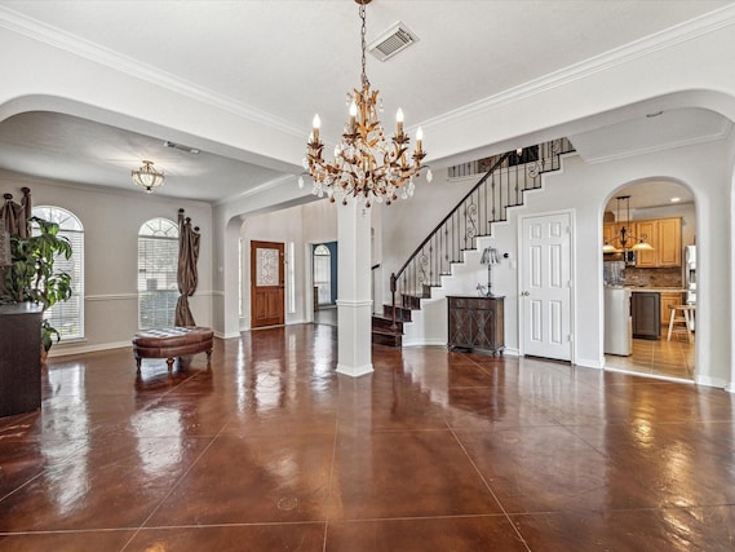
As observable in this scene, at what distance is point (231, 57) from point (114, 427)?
312 cm

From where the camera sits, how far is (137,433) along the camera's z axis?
2830 millimetres

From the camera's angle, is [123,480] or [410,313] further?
[410,313]

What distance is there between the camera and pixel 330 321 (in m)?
9.50

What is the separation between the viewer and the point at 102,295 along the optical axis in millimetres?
6085

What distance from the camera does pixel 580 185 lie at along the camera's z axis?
483cm

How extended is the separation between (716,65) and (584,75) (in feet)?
2.39

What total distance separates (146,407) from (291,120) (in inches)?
125

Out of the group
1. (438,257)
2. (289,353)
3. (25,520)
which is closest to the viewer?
(25,520)

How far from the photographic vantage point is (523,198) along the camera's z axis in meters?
5.36

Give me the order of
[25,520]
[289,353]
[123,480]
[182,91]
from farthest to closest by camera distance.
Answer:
[289,353] > [182,91] > [123,480] > [25,520]

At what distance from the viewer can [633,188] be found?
6894 mm

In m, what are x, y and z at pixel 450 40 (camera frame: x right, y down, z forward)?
(0.56, -1.58, 2.36)

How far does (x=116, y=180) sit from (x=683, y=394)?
7.97 metres

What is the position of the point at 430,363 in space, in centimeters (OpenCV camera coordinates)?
(90, 124, 497)

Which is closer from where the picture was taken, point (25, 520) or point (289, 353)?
point (25, 520)

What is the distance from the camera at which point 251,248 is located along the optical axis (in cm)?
833

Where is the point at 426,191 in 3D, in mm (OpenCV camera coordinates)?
(1238, -1754, 7313)

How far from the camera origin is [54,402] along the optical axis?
3534mm

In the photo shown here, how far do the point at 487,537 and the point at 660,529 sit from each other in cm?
87

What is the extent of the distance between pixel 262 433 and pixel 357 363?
5.64ft

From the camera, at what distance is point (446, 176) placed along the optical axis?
7.05 m
